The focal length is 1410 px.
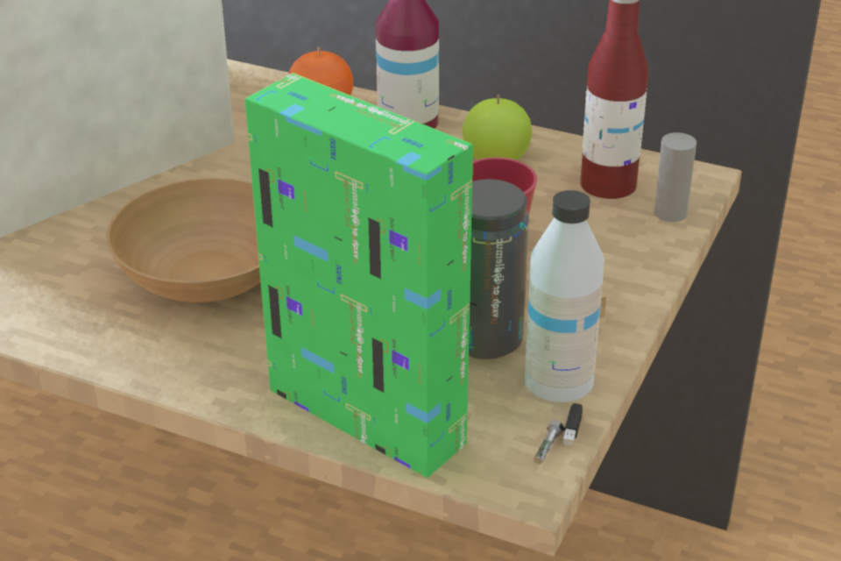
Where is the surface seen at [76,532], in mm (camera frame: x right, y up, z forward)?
(-543, -398, 2224)

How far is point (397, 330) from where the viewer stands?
1.070m

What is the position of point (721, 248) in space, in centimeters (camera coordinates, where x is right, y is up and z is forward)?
(41.5, 4.4, 194.1)

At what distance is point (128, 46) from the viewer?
4.657 ft

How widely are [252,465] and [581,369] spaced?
124.4 cm

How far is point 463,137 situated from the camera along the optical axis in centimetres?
151.4

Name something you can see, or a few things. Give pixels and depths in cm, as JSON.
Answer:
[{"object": "box", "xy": [363, 267], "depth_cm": 106.1}, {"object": "bowl", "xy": [189, 239], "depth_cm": 140.0}]

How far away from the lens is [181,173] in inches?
59.77

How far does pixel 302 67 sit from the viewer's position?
5.193 ft

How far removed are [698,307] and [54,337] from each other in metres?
1.028

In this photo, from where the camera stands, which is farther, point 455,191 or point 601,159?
point 601,159

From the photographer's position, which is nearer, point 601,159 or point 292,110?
point 292,110

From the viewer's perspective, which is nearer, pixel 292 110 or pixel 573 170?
pixel 292 110

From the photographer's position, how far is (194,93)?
1.502m

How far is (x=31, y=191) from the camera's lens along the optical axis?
4.661ft

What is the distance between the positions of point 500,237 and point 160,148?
48.7 centimetres

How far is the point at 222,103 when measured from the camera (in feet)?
5.035

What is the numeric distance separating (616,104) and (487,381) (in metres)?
0.345
